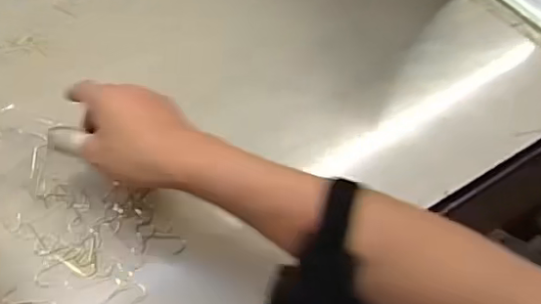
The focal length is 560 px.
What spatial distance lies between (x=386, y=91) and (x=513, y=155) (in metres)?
0.113

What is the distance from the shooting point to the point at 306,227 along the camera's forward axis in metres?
0.359

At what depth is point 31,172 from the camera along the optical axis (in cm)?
47.1

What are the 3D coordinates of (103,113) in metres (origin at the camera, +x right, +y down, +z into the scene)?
(-0.125, -0.027, 0.403)

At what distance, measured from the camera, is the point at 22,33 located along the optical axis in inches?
21.47

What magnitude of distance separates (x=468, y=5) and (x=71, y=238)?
1.504ft

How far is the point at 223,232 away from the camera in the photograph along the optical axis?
0.473 meters

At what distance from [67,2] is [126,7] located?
71 mm

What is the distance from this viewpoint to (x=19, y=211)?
45.4cm

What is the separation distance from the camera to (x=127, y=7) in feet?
1.871

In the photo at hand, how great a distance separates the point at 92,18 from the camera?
0.562 meters

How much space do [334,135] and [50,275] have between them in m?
0.279

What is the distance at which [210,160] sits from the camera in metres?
0.393

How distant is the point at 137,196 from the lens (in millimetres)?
467

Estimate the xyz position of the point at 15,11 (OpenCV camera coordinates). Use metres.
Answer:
(-0.280, -0.152, 0.560)

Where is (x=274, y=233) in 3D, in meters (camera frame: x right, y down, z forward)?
(-0.001, 0.050, 0.371)
